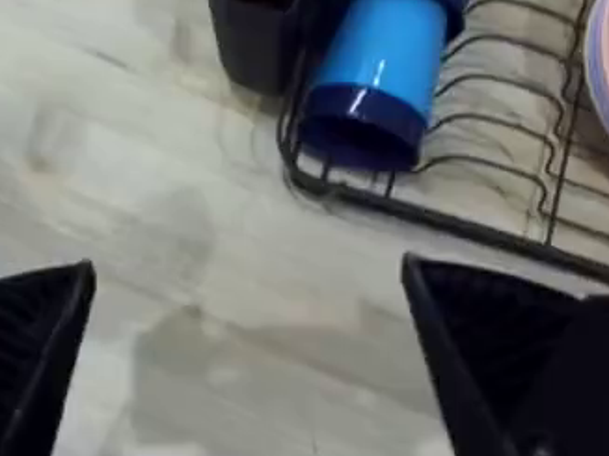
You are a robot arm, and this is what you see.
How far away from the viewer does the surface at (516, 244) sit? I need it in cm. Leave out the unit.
46.1

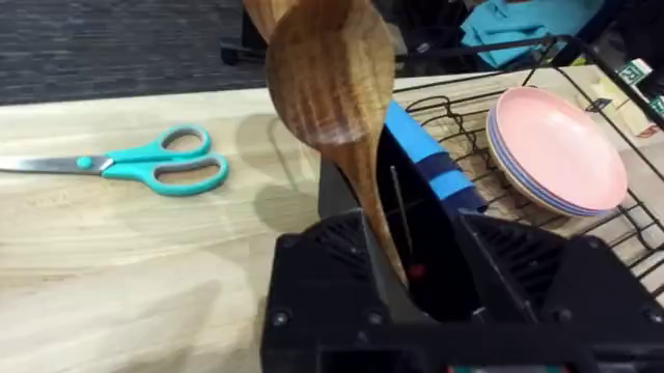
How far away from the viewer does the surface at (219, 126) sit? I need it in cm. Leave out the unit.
39.6

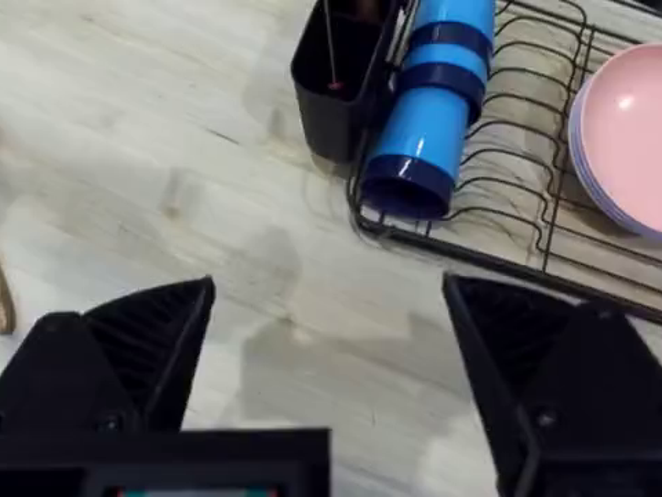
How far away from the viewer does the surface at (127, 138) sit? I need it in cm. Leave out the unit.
45.6

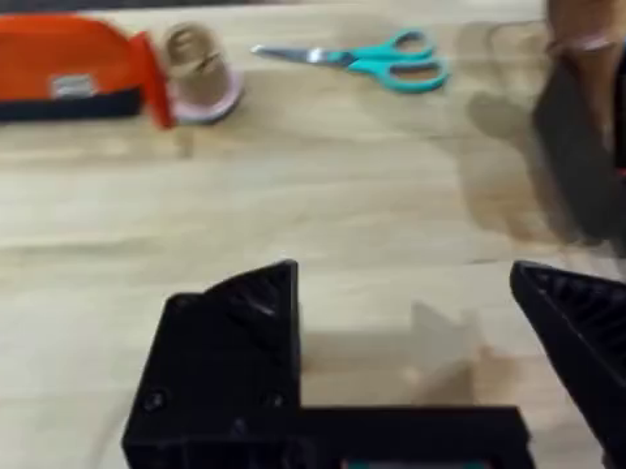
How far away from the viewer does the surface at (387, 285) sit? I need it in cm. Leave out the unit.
44.5

